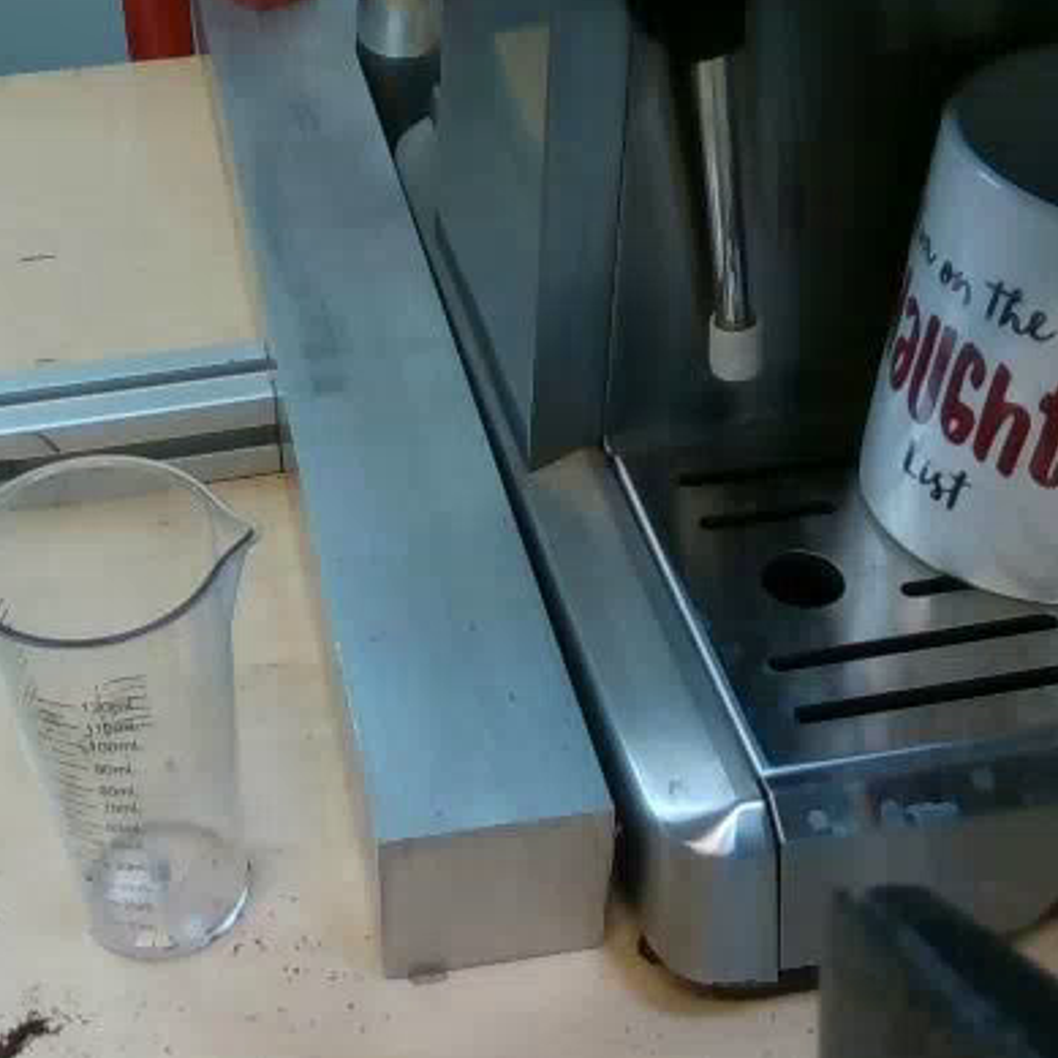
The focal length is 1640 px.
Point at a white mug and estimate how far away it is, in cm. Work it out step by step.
Position in the image: (1024, 463)
Endpoints: (1025, 55), (1025, 596)
Apparent size = 596 - 55 = 541 px
Real size ≈ 11.5 cm
Distance = focal length × real size / apparent size = 1640 × 11.5 / 541 = 34.9 cm
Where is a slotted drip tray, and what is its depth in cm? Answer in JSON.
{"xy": [855, 654], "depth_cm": 37.1}
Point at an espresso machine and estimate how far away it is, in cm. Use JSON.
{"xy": [662, 172], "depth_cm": 37.0}
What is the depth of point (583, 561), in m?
0.400
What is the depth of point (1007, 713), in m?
0.352
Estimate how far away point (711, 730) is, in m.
0.356
